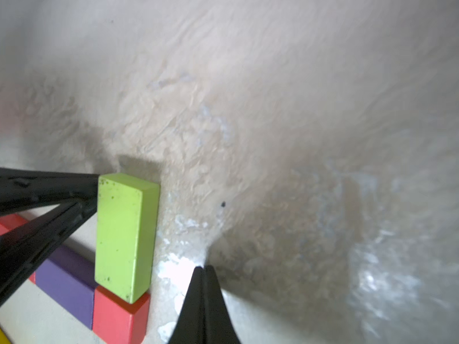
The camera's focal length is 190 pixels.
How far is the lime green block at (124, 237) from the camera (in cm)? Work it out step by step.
Real span ≈ 3.3 cm
Opposite edges: (96, 235), (154, 241)
Apparent span = √((154 − 96)² + (241 − 235)²) = 58 px
Depth = focal length × real span / apparent span = 190 × 3.3 / 58 = 10.8 cm
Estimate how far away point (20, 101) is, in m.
0.150
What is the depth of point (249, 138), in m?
0.084
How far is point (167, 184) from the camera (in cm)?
10.4
